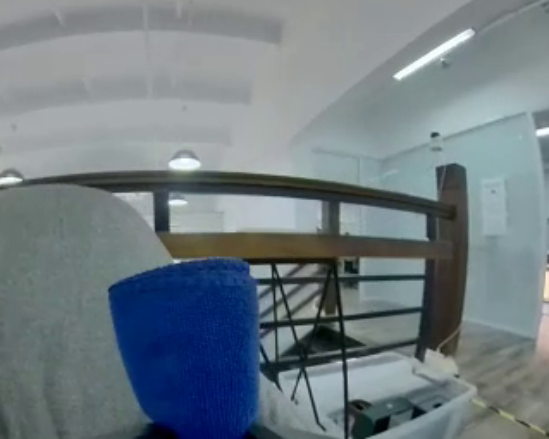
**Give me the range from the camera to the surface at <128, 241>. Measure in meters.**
0.18 metres

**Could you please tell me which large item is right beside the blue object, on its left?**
A grey rounded surface

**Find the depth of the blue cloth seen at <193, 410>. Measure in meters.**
0.07 metres

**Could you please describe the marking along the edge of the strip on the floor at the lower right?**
Yellow and black stripes

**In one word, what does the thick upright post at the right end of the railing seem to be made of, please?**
Wood

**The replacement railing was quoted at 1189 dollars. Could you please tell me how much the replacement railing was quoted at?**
1189 dollars

